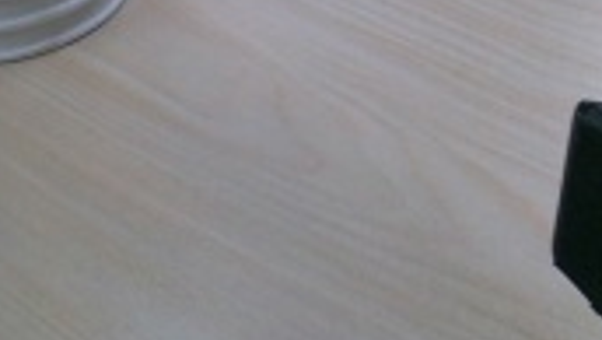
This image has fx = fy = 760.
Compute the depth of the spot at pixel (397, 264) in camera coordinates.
About 18.5 cm
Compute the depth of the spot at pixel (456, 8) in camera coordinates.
About 25.0 cm
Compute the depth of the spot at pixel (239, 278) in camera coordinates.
About 17.7 cm
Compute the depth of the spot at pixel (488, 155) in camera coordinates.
About 21.1 cm
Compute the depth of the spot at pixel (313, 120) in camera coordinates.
About 21.1 cm
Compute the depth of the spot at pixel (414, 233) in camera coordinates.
About 19.1 cm
